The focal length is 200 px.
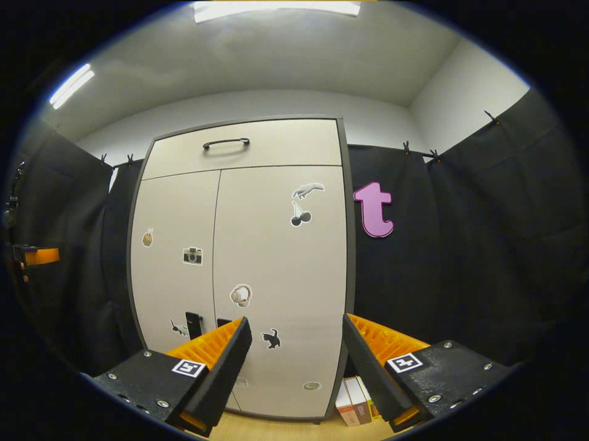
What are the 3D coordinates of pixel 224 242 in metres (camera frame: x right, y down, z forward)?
(-0.129, 0.045, 0.343)

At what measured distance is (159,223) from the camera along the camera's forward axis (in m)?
0.359

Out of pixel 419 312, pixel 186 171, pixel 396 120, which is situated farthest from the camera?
pixel 396 120

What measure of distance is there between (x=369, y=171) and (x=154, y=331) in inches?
40.26

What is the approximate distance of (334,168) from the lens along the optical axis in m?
0.369

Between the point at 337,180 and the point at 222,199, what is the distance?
22.8 cm

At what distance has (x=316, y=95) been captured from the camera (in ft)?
5.171

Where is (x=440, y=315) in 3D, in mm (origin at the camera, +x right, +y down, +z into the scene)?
(679, 491, 606)

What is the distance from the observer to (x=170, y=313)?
1.026 ft

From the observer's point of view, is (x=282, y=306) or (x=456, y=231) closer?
(x=282, y=306)

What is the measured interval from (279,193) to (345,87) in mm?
1949

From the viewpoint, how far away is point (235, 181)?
373 millimetres

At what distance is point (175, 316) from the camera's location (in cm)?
31.1

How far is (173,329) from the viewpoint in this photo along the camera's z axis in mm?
305

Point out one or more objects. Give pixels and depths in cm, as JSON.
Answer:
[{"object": "dark handle", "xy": [226, 142], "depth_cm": 40.6}, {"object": "shoe cabinet", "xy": [242, 257], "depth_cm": 33.6}]

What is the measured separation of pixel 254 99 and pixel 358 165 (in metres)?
1.480

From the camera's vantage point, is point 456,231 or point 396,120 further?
point 396,120

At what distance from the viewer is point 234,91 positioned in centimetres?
160.2
